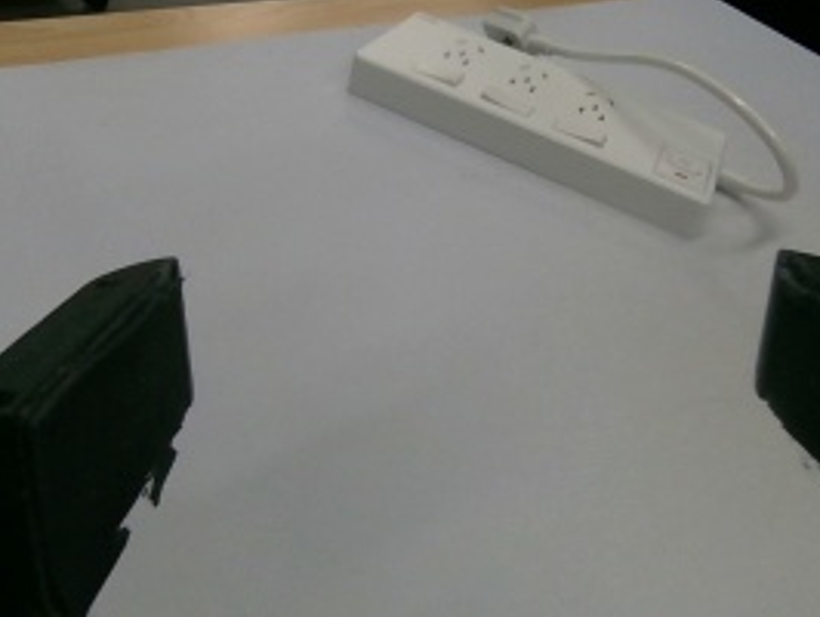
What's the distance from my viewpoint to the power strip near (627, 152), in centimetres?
36.1
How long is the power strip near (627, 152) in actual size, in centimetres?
21.1
